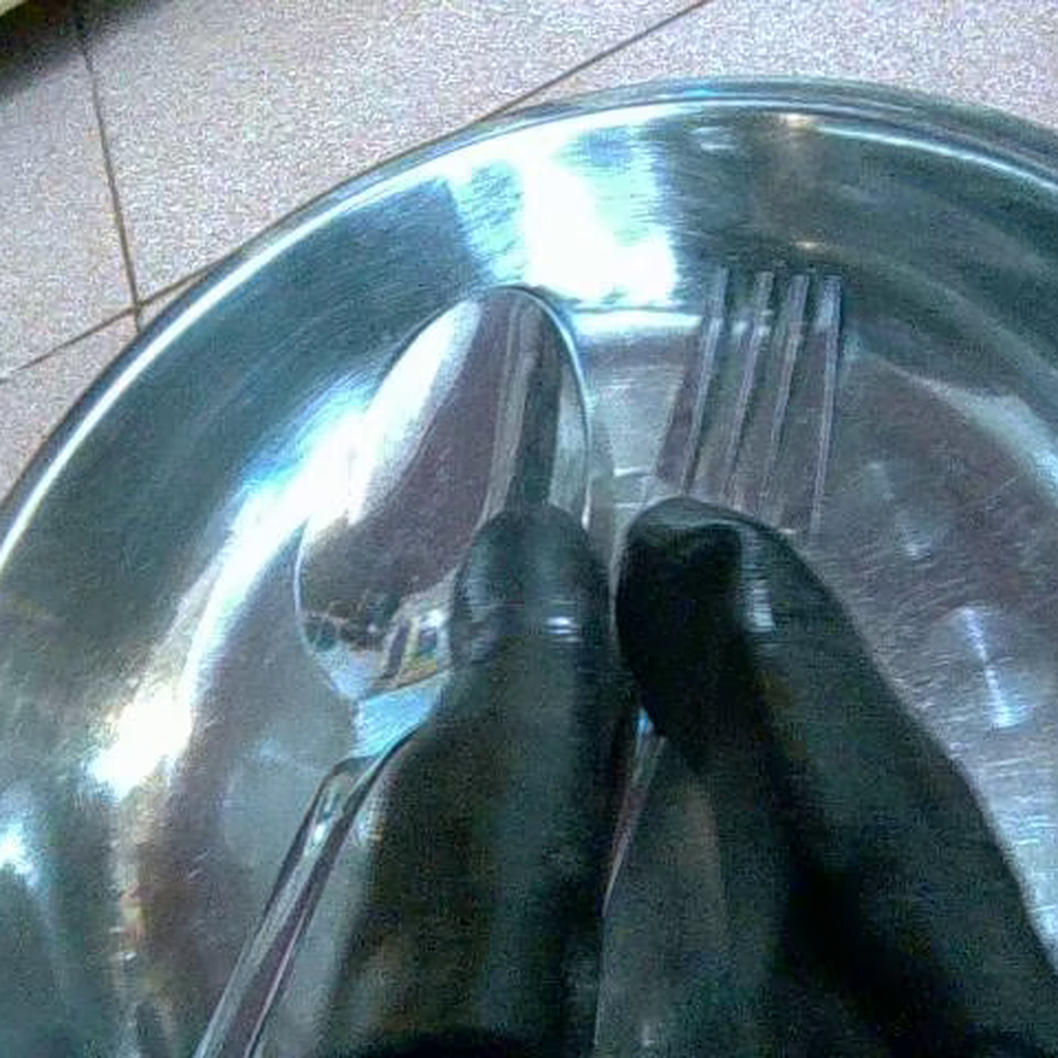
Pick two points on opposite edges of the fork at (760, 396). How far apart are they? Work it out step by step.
Physical size ≈ 2.2 cm
Opposite edges: (683, 375), (832, 417)
Size in the image = √((832 - 683)² + (417 - 375)²) = 155 px
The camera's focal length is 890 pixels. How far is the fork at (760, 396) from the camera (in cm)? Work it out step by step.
Distance = focal length × physical size / size in the image = 890 × 2.2 / 155 = 12.6 cm
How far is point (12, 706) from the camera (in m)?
0.120
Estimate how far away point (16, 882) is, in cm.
11.1
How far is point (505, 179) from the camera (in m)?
0.135
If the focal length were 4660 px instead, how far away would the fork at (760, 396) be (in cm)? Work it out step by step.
Distance = focal length × physical size / size in the image = 4660 × 2.2 / 155 = 66.1 cm
